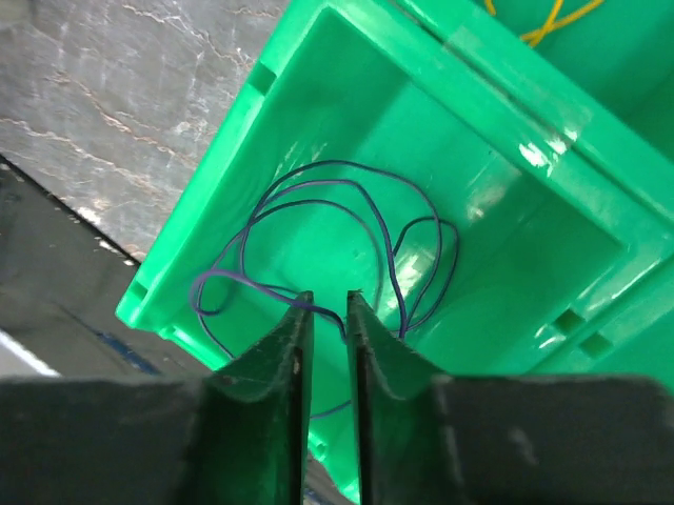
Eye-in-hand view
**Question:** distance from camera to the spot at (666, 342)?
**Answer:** approx. 18.4 cm

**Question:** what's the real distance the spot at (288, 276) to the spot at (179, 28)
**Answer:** approx. 13.2 cm

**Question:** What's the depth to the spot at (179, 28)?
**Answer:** approx. 19.6 cm

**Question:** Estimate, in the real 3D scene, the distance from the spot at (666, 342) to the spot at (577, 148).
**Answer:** approx. 13.8 cm

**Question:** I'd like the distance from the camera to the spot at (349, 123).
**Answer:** approx. 17.8 cm

